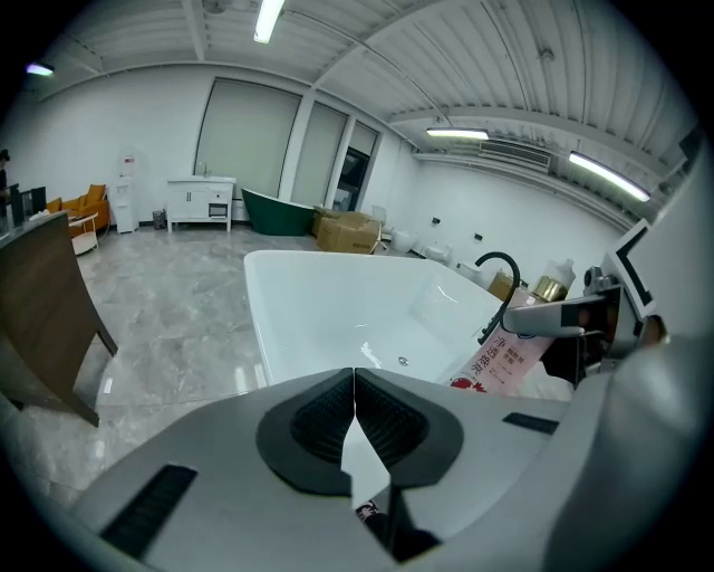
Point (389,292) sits 114.5 centimeters from the camera.
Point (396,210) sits 413.0 centimeters from the camera.
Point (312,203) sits 322.9 centimeters from the camera.
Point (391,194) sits 382.2 centimeters from the camera.
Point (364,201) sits 363.0 centimeters from the camera.
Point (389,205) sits 396.1 centimeters from the camera.
